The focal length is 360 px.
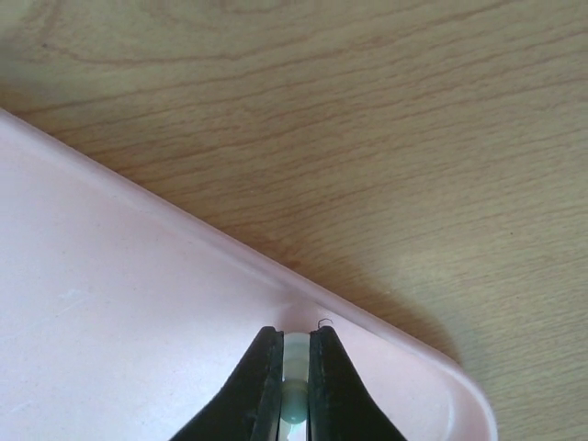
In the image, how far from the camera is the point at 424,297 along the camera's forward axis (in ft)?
0.35

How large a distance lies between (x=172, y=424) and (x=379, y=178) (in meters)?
0.10

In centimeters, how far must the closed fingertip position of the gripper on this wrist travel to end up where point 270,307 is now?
1.7

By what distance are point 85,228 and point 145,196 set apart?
0.02 m

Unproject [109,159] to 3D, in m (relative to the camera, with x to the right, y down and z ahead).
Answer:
(-0.051, -0.017, 0.099)

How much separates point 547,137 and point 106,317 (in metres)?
0.14

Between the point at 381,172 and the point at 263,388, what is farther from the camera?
the point at 381,172

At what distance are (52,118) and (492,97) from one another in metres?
0.12

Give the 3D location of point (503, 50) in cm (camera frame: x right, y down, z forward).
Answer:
(5.3, -4.3, 9.1)

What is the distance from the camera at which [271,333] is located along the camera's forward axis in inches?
3.36

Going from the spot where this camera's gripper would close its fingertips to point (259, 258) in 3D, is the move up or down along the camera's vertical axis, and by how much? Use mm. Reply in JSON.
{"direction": "up", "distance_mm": 23}

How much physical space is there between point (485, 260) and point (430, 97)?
5.0 cm

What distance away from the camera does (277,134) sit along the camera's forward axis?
0.318 feet

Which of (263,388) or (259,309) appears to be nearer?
(263,388)

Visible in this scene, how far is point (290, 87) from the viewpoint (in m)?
0.09

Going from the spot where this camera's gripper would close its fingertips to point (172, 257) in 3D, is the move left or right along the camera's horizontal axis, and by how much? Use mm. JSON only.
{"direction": "left", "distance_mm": 37}

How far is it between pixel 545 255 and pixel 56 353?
6.01 inches

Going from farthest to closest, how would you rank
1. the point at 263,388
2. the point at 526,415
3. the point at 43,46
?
the point at 526,415
the point at 43,46
the point at 263,388

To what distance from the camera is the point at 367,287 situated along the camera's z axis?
0.11m

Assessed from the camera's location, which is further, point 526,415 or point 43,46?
point 526,415

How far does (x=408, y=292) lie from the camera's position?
108 millimetres

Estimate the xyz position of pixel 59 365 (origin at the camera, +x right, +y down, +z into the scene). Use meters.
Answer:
(-0.075, 0.047, 0.114)

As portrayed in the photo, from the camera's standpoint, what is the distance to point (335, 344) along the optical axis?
0.08m

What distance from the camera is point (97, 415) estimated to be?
4.67 inches

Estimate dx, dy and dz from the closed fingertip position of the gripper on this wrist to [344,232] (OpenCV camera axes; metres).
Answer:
(0.013, -0.030, 0.008)

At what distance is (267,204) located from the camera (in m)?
0.10

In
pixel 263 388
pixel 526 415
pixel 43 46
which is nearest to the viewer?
pixel 263 388
